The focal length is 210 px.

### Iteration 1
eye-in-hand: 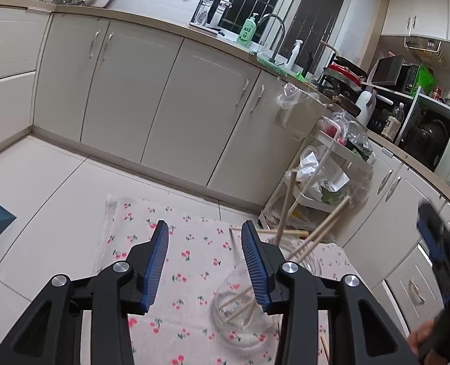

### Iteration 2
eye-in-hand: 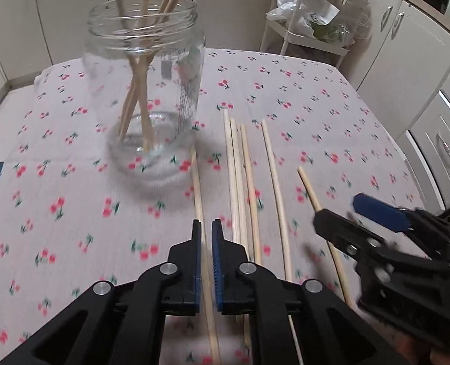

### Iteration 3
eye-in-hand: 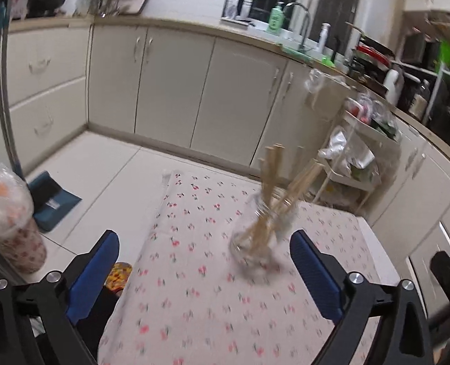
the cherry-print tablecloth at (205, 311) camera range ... 0.273 m
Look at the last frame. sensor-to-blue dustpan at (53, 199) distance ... 0.726 m
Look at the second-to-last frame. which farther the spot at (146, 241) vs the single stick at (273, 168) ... The single stick at (273, 168)
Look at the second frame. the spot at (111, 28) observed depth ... 0.082 m
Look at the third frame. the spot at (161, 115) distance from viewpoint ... 1.195 m
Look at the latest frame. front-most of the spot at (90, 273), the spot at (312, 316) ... The spot at (90, 273)
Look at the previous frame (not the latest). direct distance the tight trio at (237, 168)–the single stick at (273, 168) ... 0.035 m
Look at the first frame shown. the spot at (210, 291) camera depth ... 0.264 m
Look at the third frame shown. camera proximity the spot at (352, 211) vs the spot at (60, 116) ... The spot at (60, 116)
